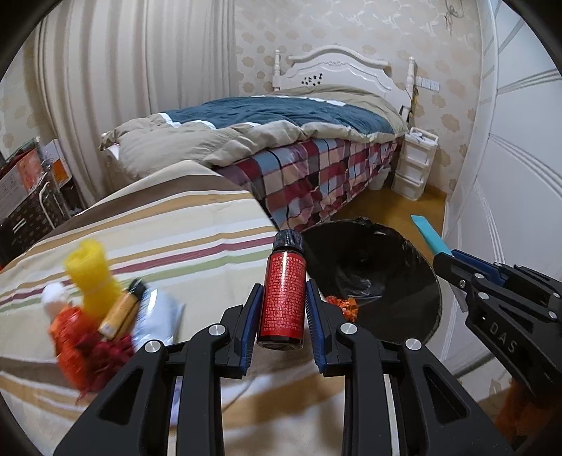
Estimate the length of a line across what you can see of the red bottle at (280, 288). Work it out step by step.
Actual span ≈ 2.1 cm
Edges: (264, 287), (305, 291)
Apparent span = √((305 - 264)² + (291 - 287)²) = 41 px
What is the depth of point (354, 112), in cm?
109.0
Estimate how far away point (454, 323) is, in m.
0.428
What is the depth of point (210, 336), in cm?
6.9
